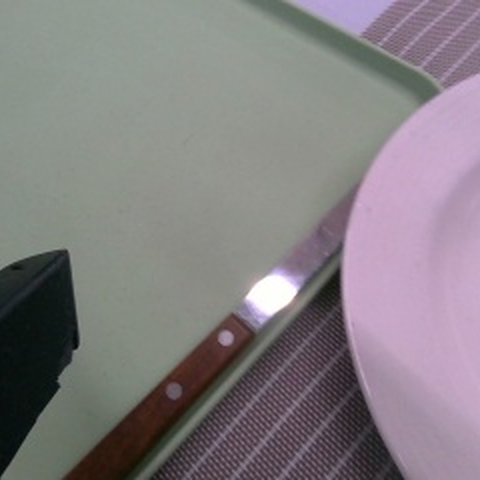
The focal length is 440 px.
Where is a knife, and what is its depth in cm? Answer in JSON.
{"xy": [129, 443], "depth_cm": 15.7}
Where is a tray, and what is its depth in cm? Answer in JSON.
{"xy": [143, 135], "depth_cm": 22.7}
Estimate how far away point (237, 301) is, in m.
0.18
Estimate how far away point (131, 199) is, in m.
0.21
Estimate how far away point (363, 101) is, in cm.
22.1
